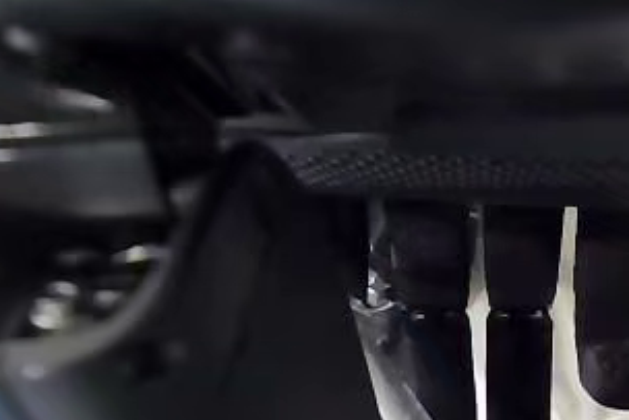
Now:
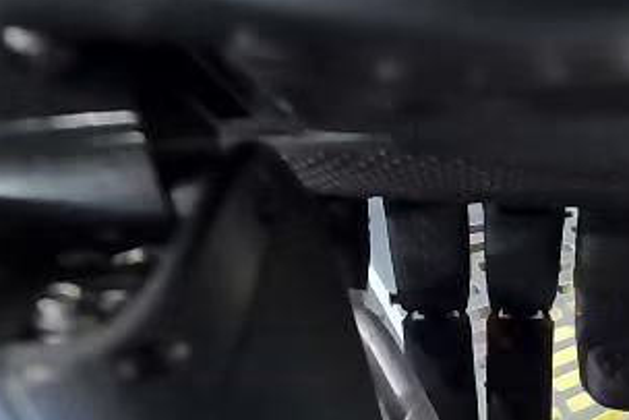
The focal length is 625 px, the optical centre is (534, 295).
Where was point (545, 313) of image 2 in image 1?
on the gripper
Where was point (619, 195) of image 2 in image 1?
on the gripper
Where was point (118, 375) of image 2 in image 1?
on the gripper
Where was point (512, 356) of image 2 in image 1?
moved
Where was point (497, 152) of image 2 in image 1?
on the gripper
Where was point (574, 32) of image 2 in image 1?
on the gripper
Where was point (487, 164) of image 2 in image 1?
on the gripper
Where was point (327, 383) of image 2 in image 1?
on the gripper
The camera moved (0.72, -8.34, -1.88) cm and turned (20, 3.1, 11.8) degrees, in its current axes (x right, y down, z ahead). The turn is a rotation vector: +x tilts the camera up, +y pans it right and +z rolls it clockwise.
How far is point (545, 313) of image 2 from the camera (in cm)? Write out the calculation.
Match in image 1: it moves with the camera, so can't triangulate
Depth by eye ≈ 14.9 cm
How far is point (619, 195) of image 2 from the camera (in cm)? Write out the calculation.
Match in image 1: it moves with the camera, so can't triangulate
Depth by eye ≈ 8.5 cm
